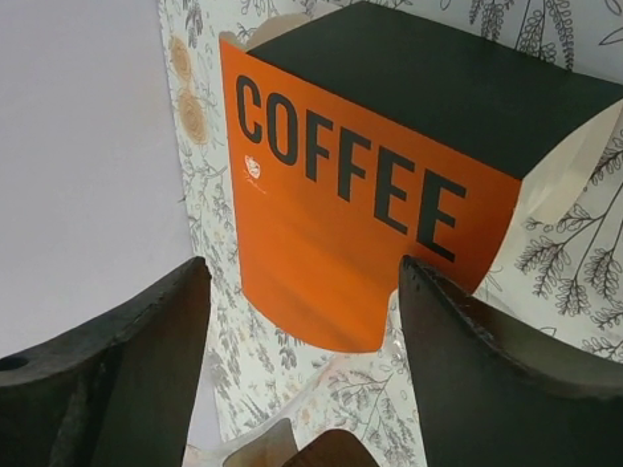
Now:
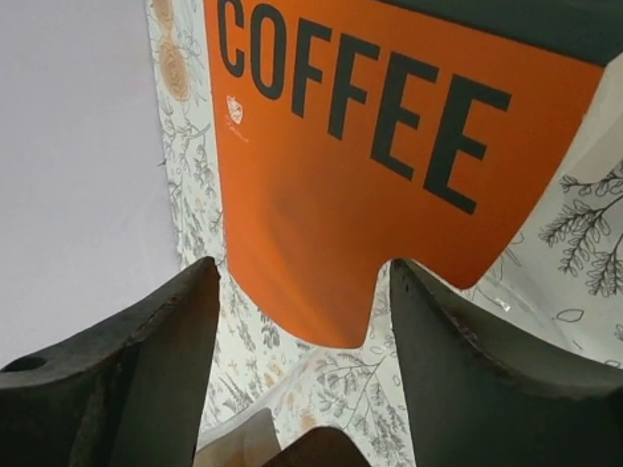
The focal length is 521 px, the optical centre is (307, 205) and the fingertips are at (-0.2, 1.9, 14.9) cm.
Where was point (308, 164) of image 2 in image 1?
[319, 213]
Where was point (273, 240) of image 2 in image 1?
[292, 275]
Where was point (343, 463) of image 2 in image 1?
[354, 461]
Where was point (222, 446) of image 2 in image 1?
[247, 452]
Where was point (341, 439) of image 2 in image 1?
[352, 442]
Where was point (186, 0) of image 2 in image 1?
[203, 58]
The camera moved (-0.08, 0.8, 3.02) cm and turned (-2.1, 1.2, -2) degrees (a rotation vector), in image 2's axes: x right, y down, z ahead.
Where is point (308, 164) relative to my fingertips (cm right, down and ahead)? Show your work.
In image 1: (319, 213)
Lens distortion: small
Without the rotation = (319, 213) rotated by (2.1, -1.2, 2) degrees = (308, 194)
Parallax in y = 194 − 164 = 30 px
Pixels from centre = 194 − 205 = -11 px
Depth = (focal length × move down − pixels from centre × move ahead) ÷ parallax = (521 × 0.8 − (-11) × 3.02) ÷ 30 = (416.8 − (-33.22)) ÷ 30 = 450.02 ÷ 30 = 15.0 cm
Right of the camera = (x − centre x) × depth ÷ focal length = (308 − 307) × 15.0 ÷ 521 = 0.0 cm
Down from the camera = (y − centre y) × depth ÷ focal length = (164 − 205) × 15.0 ÷ 521 = -1.2 cm
Offset = (right, down, depth) − fingertips = (0.0, -1.2, 15.0) − (-0.2, 1.9, 14.9) = (0.2, -3.1, 0.1) cm
If I closed now, would that point be between the fingertips? no
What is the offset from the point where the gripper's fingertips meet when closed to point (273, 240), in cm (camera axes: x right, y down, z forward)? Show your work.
In image 1: (292, 275)
Lens distortion: small
Without the rotation = (292, 275) rotated by (2.1, -1.2, 2) degrees = (279, 255)
Parallax in y = 255 − 240 = 15 px
Pixels from centre = 255 − 205 = 50 px
Depth = (focal length × move down − pixels from centre × move ahead) ÷ parallax = (521 × 0.8 − 50 × 3.02) ÷ 15 = (416.8 − 151) ÷ 15 = 265.8 ÷ 15 = 17.7 cm
Right of the camera = (x − centre x) × depth ÷ focal length = (273 − 307) × 17.7 ÷ 521 = -1.2 cm
Down from the camera = (y − centre y) × depth ÷ focal length = (240 − 205) × 17.7 ÷ 521 = 1.2 cm
Offset = (right, down, depth) − fingertips = (-1.2, 1.2, 17.7) − (-0.2, 1.9, 14.9) = (-1.0, -0.7, 2.8) cm
If I closed now, would that point be between the fingertips? no
